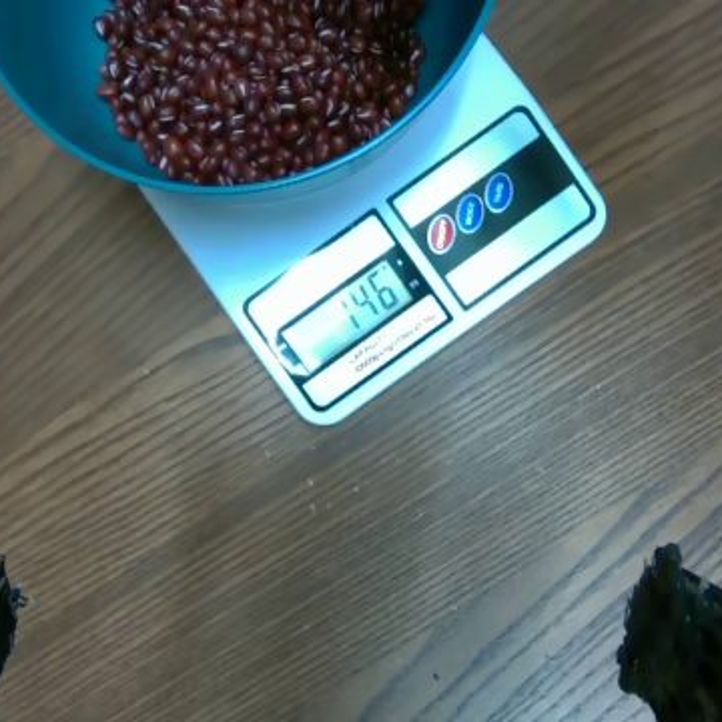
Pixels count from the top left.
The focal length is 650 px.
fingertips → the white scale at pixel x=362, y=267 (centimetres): 18.6
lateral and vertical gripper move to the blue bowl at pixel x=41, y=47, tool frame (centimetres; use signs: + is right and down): (-10.0, -7.2)
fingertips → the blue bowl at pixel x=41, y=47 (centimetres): 21.7
